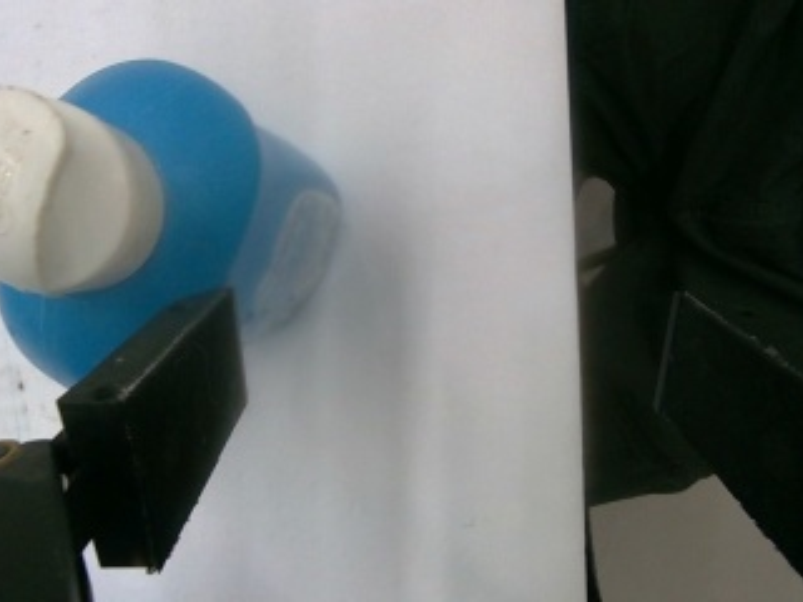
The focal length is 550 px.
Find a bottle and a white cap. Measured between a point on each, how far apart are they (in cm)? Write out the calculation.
Bottle: pixel (129, 201), depth ≈ 9.3 cm
White cap: pixel (51, 184), depth ≈ 8.2 cm
Offset in the image plane ≈ 0.7 cm
Depth offset = 9.3 - 8.2 = 1.1 cm
Distance = sqrt(offset in the image plane^2 + depth offset^2) = sqrt(0.7^2 + 1.1^2) = 1.3 cm
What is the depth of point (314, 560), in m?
0.293
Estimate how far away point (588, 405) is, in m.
0.409
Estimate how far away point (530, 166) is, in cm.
27.5
